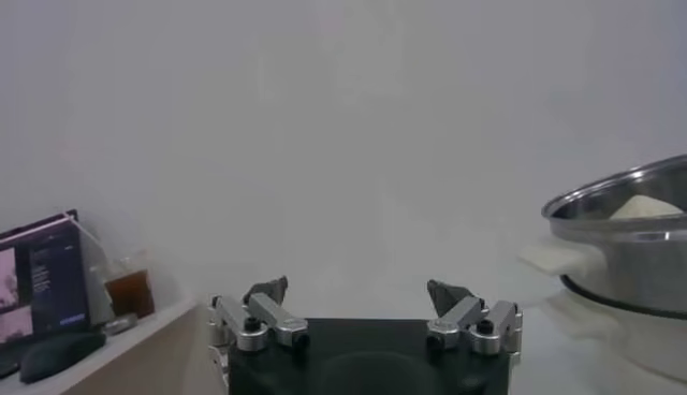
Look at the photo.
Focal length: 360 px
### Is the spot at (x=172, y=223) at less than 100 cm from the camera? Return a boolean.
true

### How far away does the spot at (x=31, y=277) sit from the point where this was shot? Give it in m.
about 0.741 m

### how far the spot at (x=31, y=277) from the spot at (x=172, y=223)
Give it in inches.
about 13.0 in

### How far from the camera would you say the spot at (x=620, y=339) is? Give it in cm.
about 28.5 cm

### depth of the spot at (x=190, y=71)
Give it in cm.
about 69.3 cm

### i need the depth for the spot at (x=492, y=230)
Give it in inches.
about 25.4 in

